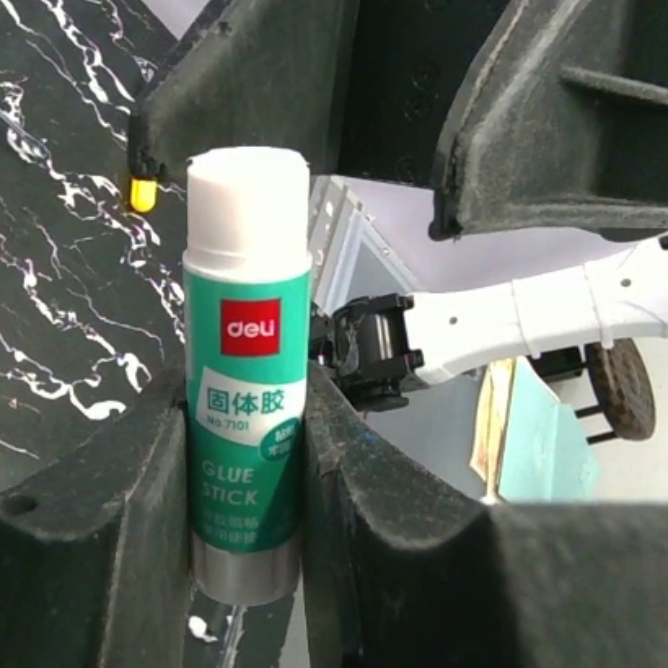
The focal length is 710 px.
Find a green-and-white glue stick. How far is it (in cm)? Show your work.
Position in the image: (246, 259)
Edges: (188, 376), (305, 376)
Size in the image = 305 - 188 = 117 px
Physical size ≈ 1.8 cm
Depth = focal length · physical size / size in the image = 710 · 1.8 / 117 = 10.9 cm
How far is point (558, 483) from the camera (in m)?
0.964
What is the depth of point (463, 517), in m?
0.072
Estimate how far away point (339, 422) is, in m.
0.105
